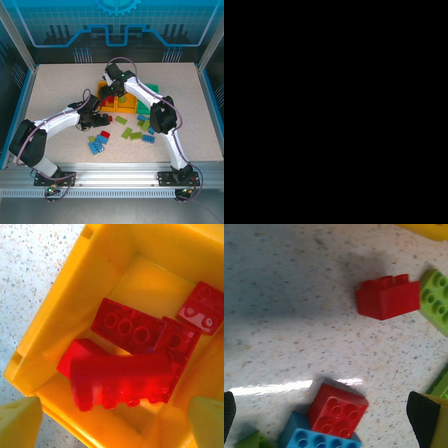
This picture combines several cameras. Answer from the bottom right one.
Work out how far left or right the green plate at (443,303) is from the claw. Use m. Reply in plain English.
Laterally, the green plate at (443,303) lies away from the gripper tips by 0.105 metres right.
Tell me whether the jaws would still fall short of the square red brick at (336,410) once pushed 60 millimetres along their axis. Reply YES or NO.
NO
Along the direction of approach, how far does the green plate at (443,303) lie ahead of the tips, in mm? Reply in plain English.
Measured along the approach axis, the fingertips are short of the green plate at (443,303) by 84 millimetres.
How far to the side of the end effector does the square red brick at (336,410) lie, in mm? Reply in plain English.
For the fingers to line up with the square red brick at (336,410), the hand should shift 12 millimetres right.
